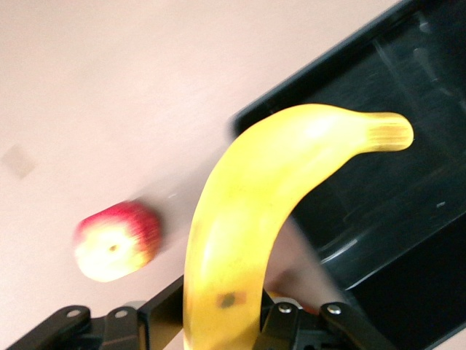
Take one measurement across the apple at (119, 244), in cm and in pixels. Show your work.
Physical size ~ 5.9 cm
Edges: (103, 210), (132, 272)
Apparent size = sqrt((132 - 103)**2 + (272 - 210)**2) = 68 px
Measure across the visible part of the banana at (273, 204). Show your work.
Physical size ~ 10.9 cm
Edges: (183, 320), (347, 110)
Apparent size = sqrt((347 - 183)**2 + (320 - 110)**2) = 266 px
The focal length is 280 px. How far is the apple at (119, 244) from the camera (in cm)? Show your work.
Distance from the camera = focal length * physical size / apparent size = 280 * 5.9 / 68 = 24.3 cm
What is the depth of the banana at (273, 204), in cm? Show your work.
Distance from the camera = focal length * physical size / apparent size = 280 * 10.9 / 266 = 11.5 cm
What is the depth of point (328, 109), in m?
0.116
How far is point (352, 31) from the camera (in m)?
0.286
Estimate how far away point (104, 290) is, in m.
0.308
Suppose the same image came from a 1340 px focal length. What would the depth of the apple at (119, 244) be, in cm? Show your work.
Distance from the camera = focal length * physical size / apparent size = 1340 * 5.9 / 68 = 116.3 cm
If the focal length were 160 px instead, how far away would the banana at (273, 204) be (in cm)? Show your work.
Distance from the camera = focal length * physical size / apparent size = 160 * 10.9 / 266 = 6.6 cm
